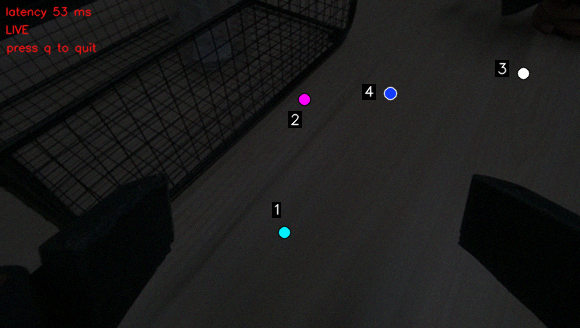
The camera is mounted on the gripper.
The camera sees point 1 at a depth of 20 centimeters.
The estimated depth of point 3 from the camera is 30 centimeters.
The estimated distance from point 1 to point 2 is 14 centimeters.
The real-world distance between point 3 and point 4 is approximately 15 centimeters.
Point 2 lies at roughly 28 centimeters from the camera.
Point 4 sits 29 centimeters from the camera.
